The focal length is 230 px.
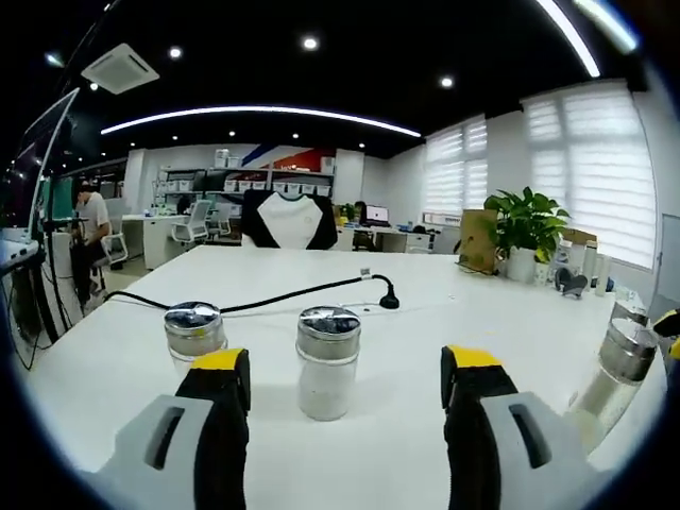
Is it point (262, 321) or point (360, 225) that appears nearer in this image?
point (262, 321)

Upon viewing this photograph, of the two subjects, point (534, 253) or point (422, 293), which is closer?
point (422, 293)

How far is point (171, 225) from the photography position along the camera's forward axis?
91.95 inches

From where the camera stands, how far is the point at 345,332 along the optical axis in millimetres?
135

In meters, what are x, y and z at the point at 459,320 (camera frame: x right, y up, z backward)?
(0.198, -0.121, -0.349)

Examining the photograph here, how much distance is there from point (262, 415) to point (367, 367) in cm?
12.4

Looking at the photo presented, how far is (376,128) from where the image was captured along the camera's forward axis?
427.7cm

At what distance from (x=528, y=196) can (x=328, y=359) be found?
924 millimetres

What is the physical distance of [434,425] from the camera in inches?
5.29

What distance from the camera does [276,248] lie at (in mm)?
924

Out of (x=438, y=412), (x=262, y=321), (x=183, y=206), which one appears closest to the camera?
(x=438, y=412)

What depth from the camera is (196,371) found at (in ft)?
0.242

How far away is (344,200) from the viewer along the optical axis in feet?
16.430

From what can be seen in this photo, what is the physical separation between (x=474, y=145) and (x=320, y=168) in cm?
341.4

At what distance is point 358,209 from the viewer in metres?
3.686

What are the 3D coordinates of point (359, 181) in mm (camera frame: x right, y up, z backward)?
(279, 1677, -5085)

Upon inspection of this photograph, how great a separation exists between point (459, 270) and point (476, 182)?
2.579 metres

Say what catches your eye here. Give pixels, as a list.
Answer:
- black cable [287, 295]
